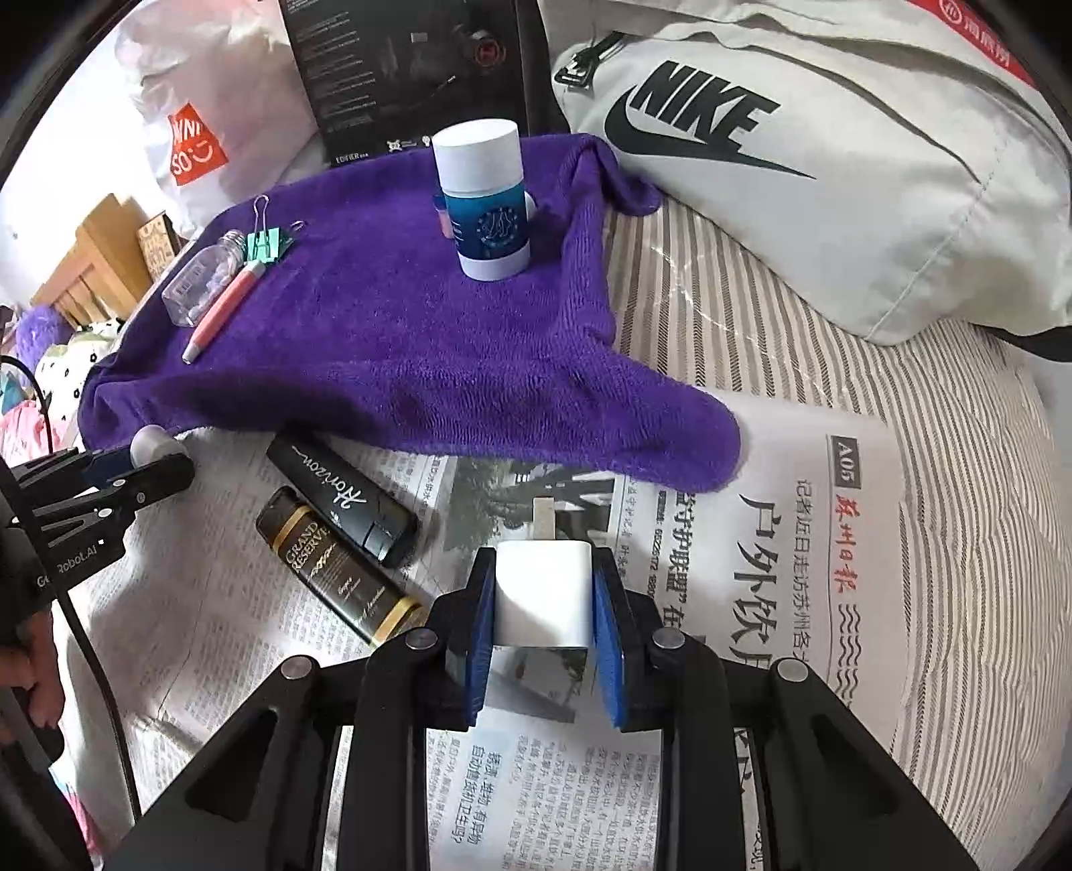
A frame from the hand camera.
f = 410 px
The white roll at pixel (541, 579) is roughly 0.9 inches across.
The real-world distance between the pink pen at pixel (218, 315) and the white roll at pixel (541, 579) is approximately 10.2 inches.
